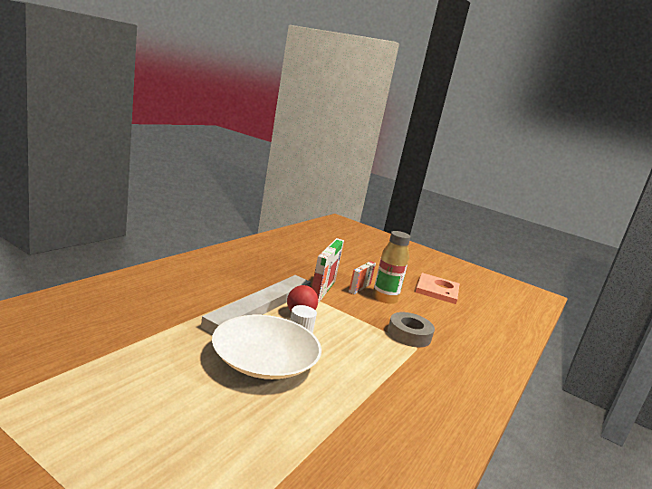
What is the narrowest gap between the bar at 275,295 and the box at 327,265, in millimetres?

12 mm

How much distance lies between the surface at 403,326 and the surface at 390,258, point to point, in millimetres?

121 mm

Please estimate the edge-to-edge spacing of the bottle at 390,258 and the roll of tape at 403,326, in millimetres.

61 mm

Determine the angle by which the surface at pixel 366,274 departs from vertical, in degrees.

1 degree

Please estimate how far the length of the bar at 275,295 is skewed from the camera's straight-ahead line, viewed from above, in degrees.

28 degrees

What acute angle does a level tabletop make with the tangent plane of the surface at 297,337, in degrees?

43 degrees

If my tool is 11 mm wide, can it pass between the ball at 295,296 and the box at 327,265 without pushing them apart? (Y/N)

Y

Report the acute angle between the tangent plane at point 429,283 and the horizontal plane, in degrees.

1 degree

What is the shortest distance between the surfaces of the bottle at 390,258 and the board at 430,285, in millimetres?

49 mm

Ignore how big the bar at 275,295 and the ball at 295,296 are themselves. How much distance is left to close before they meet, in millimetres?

12 mm

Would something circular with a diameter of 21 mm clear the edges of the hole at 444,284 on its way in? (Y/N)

Y

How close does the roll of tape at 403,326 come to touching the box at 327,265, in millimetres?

107 mm

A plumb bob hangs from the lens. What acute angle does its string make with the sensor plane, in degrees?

19 degrees

